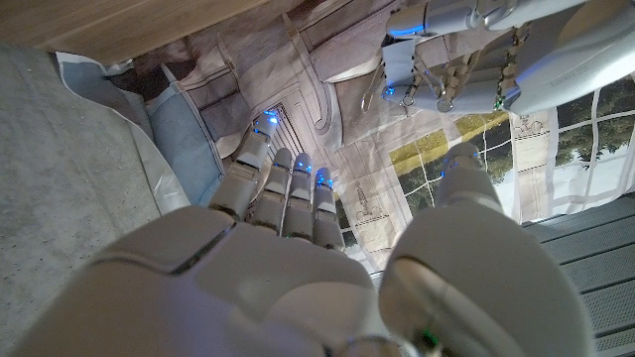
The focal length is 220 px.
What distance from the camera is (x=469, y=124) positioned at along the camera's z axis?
59.8cm

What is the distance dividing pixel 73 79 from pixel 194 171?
31.0cm

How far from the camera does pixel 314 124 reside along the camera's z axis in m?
0.632

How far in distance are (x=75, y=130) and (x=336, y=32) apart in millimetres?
638

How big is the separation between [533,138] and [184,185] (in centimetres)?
105.2

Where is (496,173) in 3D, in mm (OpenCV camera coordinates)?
(534, -37, 673)

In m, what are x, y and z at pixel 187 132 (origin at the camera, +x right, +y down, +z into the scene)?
(-0.387, -0.143, 0.635)

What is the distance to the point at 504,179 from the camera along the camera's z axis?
2.238 ft

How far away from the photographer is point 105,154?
1.787 feet

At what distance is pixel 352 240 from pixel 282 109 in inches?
17.09

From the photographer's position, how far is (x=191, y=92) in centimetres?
63.8

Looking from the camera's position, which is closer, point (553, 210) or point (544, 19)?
point (544, 19)

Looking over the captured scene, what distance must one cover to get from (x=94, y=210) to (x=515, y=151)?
43.02 inches

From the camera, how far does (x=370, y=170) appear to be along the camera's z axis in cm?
64.3

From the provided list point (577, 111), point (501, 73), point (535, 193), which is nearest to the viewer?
point (501, 73)

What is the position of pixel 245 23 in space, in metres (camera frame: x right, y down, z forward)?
(-0.197, -0.391, 0.572)

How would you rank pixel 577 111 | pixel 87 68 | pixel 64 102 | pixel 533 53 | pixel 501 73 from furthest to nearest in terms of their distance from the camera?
pixel 577 111 → pixel 87 68 → pixel 64 102 → pixel 501 73 → pixel 533 53

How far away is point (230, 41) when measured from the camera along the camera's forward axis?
57.6 cm

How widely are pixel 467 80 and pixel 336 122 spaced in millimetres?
473

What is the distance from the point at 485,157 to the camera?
0.647 m

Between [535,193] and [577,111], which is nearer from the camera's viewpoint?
[577,111]

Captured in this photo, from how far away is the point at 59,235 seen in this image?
0.417 meters

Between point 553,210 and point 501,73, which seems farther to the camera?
point 553,210
